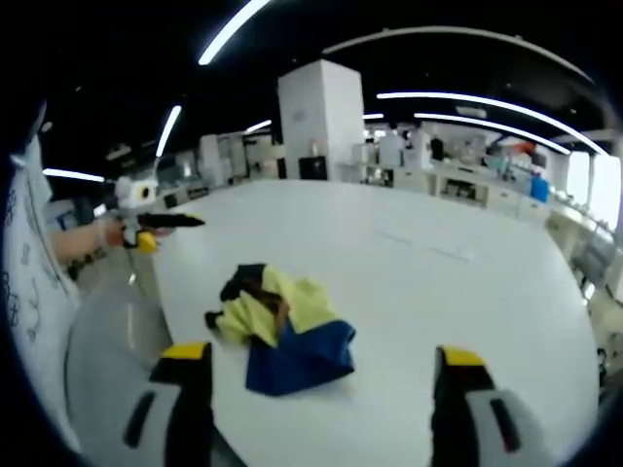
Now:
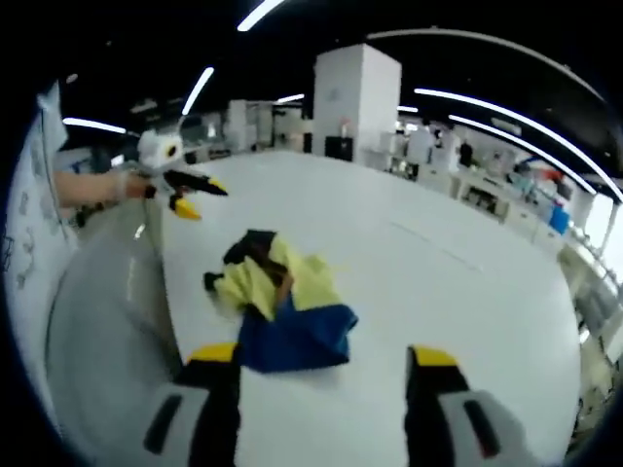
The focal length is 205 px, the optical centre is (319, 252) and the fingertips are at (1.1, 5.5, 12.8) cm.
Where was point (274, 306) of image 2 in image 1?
[276, 333]
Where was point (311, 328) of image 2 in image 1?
[312, 347]
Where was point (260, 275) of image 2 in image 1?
[257, 307]
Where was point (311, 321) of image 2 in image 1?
[312, 341]
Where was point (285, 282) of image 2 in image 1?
[282, 309]
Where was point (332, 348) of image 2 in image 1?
[335, 362]
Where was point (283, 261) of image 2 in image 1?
[276, 289]
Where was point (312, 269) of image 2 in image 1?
[305, 292]
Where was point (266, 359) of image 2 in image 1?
[275, 383]
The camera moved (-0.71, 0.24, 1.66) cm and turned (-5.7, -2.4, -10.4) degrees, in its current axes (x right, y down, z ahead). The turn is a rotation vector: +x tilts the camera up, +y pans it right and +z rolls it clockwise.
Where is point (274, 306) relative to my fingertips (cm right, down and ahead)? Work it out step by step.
Match in image 1: (276, 333)
Lens distortion: small
Corrected for the turn = (276, 333) rotated by (5.7, 2.4, 10.4) degrees = (275, 302)
Shift in y = 302 − 306 = -4 px, too small to triangulate
Estimated depth ≈ 24.3 cm
Right of the camera ≈ -5.5 cm
Down from the camera ≈ 6.8 cm
From the fingertips = (right, down, depth) − fingertips = (-5.5, 6.8, 24.3) − (1.1, 5.5, 12.8) = (-6.6, 1.3, 11.5) cm
Between the fingers? no
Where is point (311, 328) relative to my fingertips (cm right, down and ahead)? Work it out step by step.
Match in image 1: (312, 347)
Lens distortion: small
Corrected for the turn = (312, 347) rotated by (5.7, 2.4, 10.4) degrees = (306, 321)
Shift in y = 321 − 328 = -7 px, too small to triangulate
Estimated depth ≈ 21.2 cm
Right of the camera ≈ -1.0 cm
Down from the camera ≈ 8.3 cm
From the fingertips = (right, down, depth) − fingertips = (-1.0, 8.3, 21.2) − (1.1, 5.5, 12.8) = (-2.1, 2.8, 8.4) cm
Between the fingers? no
